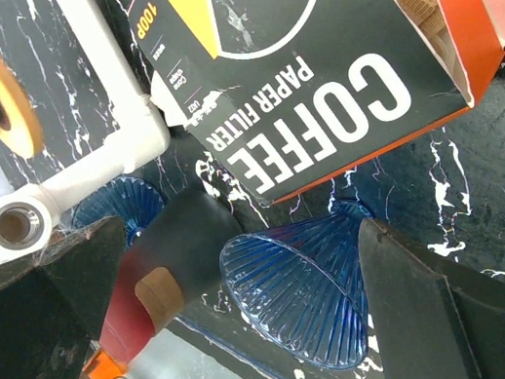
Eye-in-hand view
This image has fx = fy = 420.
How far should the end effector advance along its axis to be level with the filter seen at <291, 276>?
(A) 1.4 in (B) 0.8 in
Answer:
(A) 1.4 in
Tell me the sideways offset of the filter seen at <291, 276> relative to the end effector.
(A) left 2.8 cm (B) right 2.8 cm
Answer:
(B) right 2.8 cm
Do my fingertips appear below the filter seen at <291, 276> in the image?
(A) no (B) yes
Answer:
(A) no
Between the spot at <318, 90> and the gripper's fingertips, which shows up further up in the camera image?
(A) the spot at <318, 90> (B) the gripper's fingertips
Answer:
(A) the spot at <318, 90>
